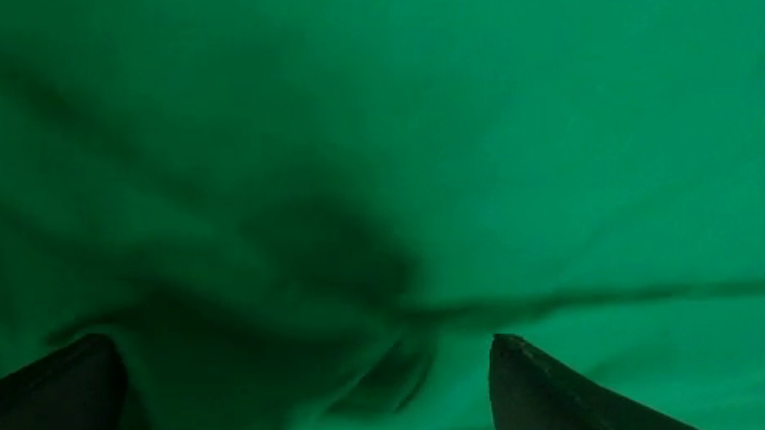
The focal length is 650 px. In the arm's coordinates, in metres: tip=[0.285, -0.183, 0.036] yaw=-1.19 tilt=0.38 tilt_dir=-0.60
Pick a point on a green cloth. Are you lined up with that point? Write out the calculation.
Green cloth: at (291, 130)
Spot straight below the gripper: (279, 286)
Gap right in the image ≈ 0.004 m
Gap up in the image ≈ 0.043 m
Image right, in the arm's axes = (cos(yaw), sin(yaw)) = (cos(-1.19), sin(-1.19)) = (0.372, -0.928)
Image up, in the arm's axes = (-sin(yaw), cos(yaw)) = (0.928, 0.372)
Move = gap right × image right + gap up × image up = 0.004 × (0.372, -0.928) + 0.043 × (0.928, 0.372) = (0.041, 0.012) m
Goal = tip + move = (0.285, -0.183) + (0.041, 0.012) = (0.326, -0.171) m
Distance to move = √(0.041² + 0.012²) = 0.043 m
Lined up (within 0.02 m)? 0.043 ≥ 0.02, so no
